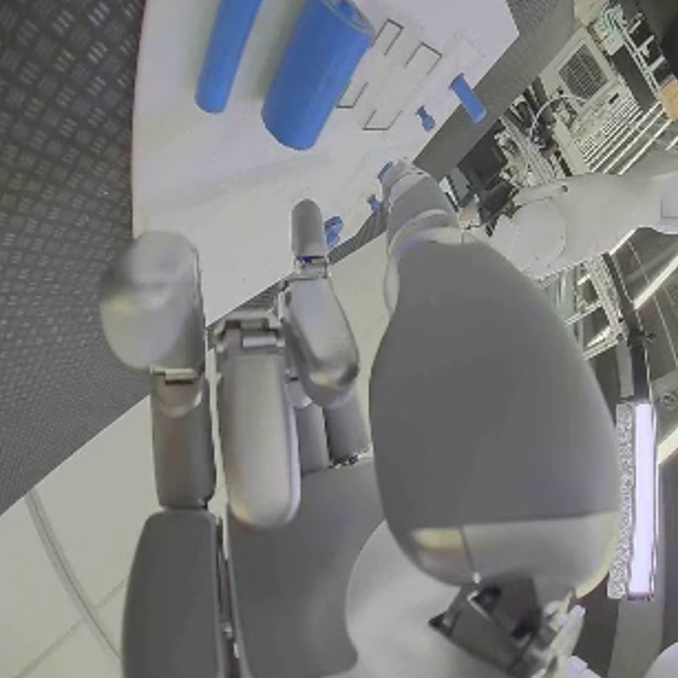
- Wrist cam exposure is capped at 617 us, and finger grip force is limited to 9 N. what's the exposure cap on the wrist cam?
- 617 us
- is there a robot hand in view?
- Yes, a grey one
- How far does the camera sit from the thick blue cylinder at pixel x=316, y=69 in m?
- Around 0.102 metres.
- I want to know how far the point at x=213, y=239 is from the thick blue cylinder at pixel x=316, y=69. (Unit: m)
- That's roughly 0.138 metres.
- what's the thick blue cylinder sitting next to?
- It's next to a thinner blue rod on the white board.
- Determine whether the point at x=345, y=232 is positioned at a distance of less than 0.3 metres from the camera. Answer yes or no.
- no
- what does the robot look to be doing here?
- Handling blue parts on a white board
